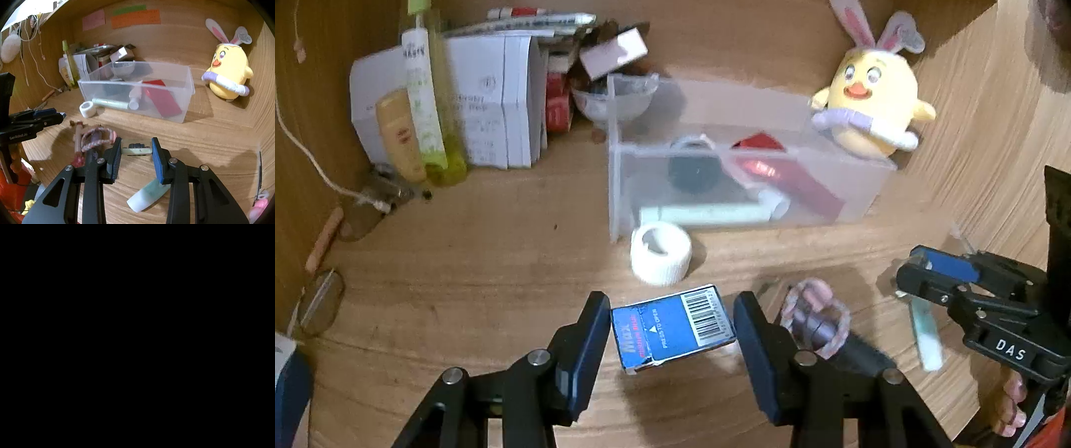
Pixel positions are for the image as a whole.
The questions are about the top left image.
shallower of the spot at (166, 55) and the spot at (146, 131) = spot at (146, 131)
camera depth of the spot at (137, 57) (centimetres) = 40.3
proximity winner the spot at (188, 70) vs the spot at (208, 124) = spot at (208, 124)
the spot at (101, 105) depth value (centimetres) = 26.4
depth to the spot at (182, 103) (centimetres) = 17.0
